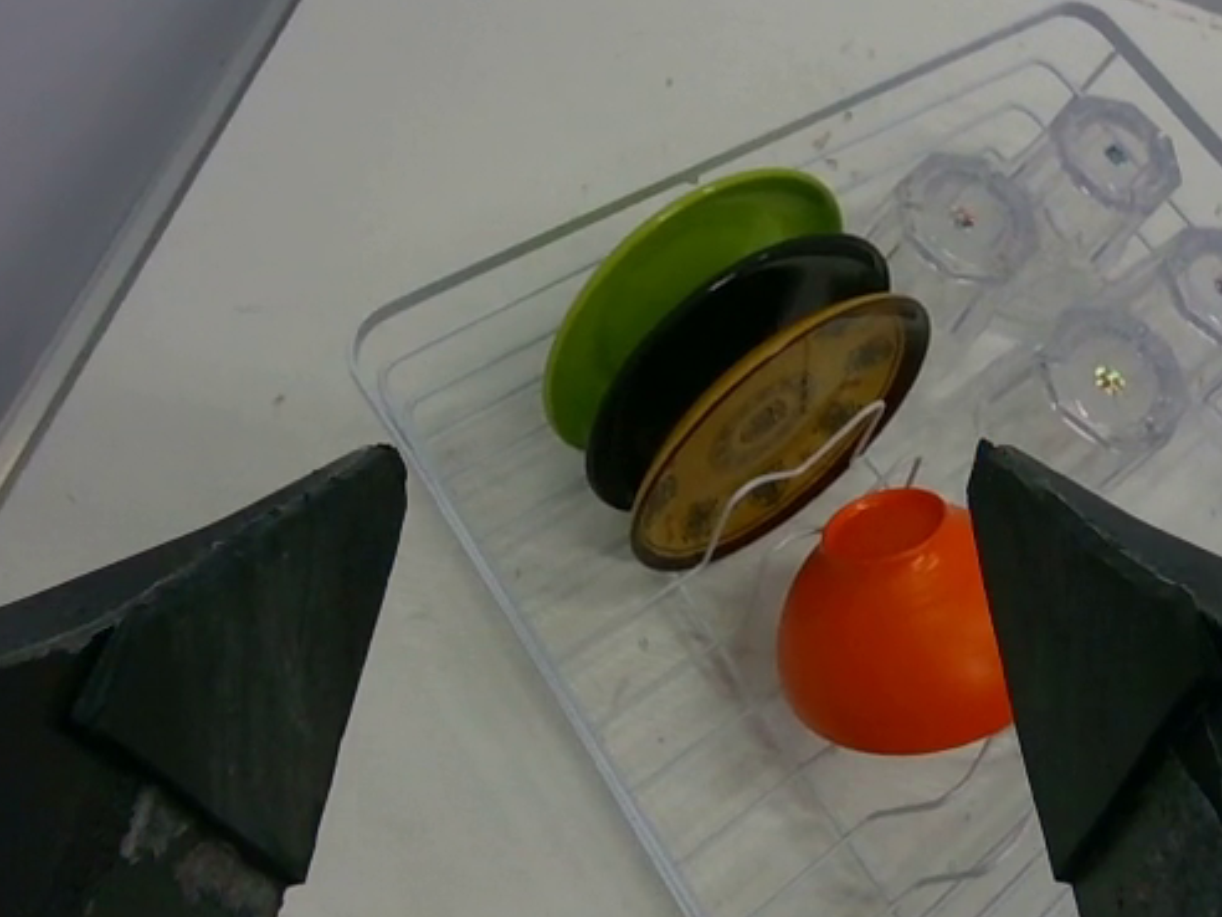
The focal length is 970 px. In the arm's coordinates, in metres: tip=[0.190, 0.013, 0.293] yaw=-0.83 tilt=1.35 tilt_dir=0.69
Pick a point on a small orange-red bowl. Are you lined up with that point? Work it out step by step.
Small orange-red bowl: at (890, 662)
Where the gripper would land if lowered vertically: (554, 750)
Offset right in the image ≈ 0.104 m
Offset up in the image ≈ 0.017 m
Image right, in the arm's axes = (cos(yaw), sin(yaw)) = (cos(-0.83), sin(-0.83)) = (0.675, -0.738)
Image up, in the arm's axes = (-sin(yaw), cos(yaw)) = (0.738, 0.675)
Move = offset right × image right + offset up × image up = 0.104 × (0.675, -0.738) + 0.017 × (0.738, 0.675) = (0.083, -0.065) m
Target = tip + move = (0.190, 0.013) + (0.083, -0.065) = (0.273, -0.052) m
Length of the move = √(0.083² + (-0.065)²) = 0.105 m
Lined up (within 0.02 m)? 0.105 ≥ 0.02, so no
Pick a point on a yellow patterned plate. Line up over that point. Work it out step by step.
Yellow patterned plate: at (801, 386)
Where the gripper would land if lowered vertically: (554, 750)
Offset right in the image ≈ 0.075 m
Offset up in the image ≈ 0.116 m
Image right, in the arm's axes = (cos(yaw), sin(yaw)) = (cos(-0.83), sin(-0.83)) = (0.675, -0.738)
Image up, in the arm's axes = (-sin(yaw), cos(yaw)) = (0.738, 0.675)
Move = offset right × image right + offset up × image up = 0.075 × (0.675, -0.738) + 0.116 × (0.738, 0.675) = (0.136, 0.023) m
Target = tip + move = (0.190, 0.013) + (0.136, 0.023) = (0.326, 0.036) m
Length of the move = √(0.136² + 0.023²) = 0.138 m
Already lined up (within 0.02 m)? 0.138 ≥ 0.02, so no
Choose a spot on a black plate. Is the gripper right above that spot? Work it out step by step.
Black plate: at (796, 277)
Where the gripper would land if lowered vertically: (554, 750)
Offset right in the image ≈ 0.064 m
Offset up in the image ≈ 0.143 m
Image right, in the arm's axes = (cos(yaw), sin(yaw)) = (cos(-0.83), sin(-0.83)) = (0.675, -0.738)
Image up, in the arm's axes = (-sin(yaw), cos(yaw)) = (0.738, 0.675)
Move = offset right × image right + offset up × image up = 0.064 × (0.675, -0.738) + 0.143 × (0.738, 0.675) = (0.149, 0.049) m
Target = tip + move = (0.190, 0.013) + (0.149, 0.049) = (0.339, 0.062) m
Length of the move = √(0.149² + 0.049²) = 0.157 m
Lined up (within 0.02 m)? 0.157 ≥ 0.02, so no
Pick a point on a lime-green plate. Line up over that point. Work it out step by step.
Lime-green plate: at (733, 214)
Where the gripper would land if lowered vertically: (554, 750)
Offset right in the image ≈ 0.043 m
Offset up in the image ≈ 0.170 m
Image right, in the arm's axes = (cos(yaw), sin(yaw)) = (cos(-0.83), sin(-0.83)) = (0.675, -0.738)
Image up, in the arm's axes = (-sin(yaw), cos(yaw)) = (0.738, 0.675)
Move = offset right × image right + offset up × image up = 0.043 × (0.675, -0.738) + 0.170 × (0.738, 0.675) = (0.154, 0.083) m
Target = tip + move = (0.190, 0.013) + (0.154, 0.083) = (0.344, 0.096) m
Length of the move = √(0.154² + 0.083²) = 0.175 m
Already lined up (within 0.02 m)? 0.175 ≥ 0.02, so no
